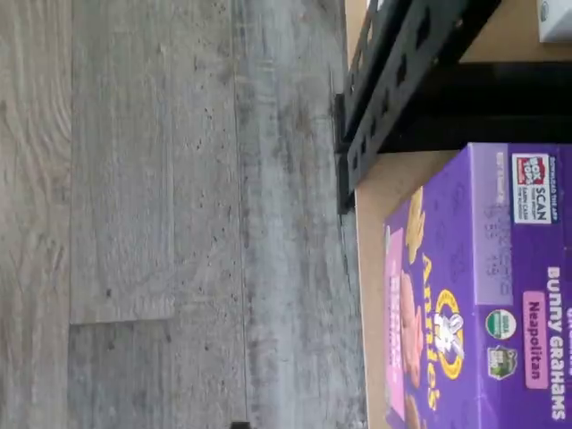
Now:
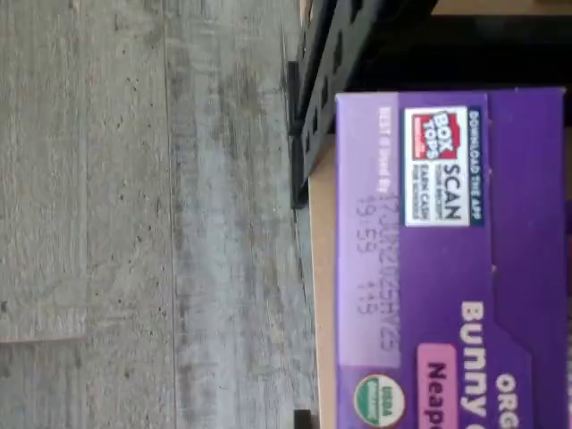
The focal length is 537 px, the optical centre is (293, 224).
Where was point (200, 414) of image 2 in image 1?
[265, 381]
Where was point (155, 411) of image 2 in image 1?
[229, 378]
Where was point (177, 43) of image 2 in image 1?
[244, 79]
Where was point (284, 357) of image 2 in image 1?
[333, 336]
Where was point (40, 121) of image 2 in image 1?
[136, 144]
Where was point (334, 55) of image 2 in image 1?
[383, 102]
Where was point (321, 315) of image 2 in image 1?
[366, 297]
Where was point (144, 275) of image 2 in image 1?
[219, 268]
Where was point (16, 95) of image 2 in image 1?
[116, 123]
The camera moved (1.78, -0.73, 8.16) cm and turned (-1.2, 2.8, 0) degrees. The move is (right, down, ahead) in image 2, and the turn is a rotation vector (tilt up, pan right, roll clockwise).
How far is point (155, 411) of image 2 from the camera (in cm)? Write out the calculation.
Same point in image 1: (229, 378)
Lens distortion: small
Corrected for the turn = (229, 378) rotated by (1.2, -2.8, 0) degrees = (203, 367)
Disparity in x = 203 − 155 = 48 px
Pixels from centre = 203 − 293 = -90 px
Depth = (focal length × move right − pixels from centre × move ahead) / disparity = (537 × 1.78 − (-90) × 8.16) / 48 = (955.86 − (-734.4)) / 48 = 1690.26 / 48 = 35.2 cm
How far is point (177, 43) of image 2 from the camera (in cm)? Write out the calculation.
Same point in image 1: (244, 79)
Lens distortion: small
Corrected for the turn = (244, 79) rotated by (1.2, -2.8, 0) degrees = (217, 66)
Disparity in x = 217 − 177 = 40 px
Pixels from centre = 217 − 293 = -76 px
Depth = (focal length × move right − pixels from centre × move ahead) / disparity = (537 × 1.78 − (-76) × 8.16) / 40 = (955.86 − (-620.16)) / 40 = 1576.02 / 40 = 39.4 cm
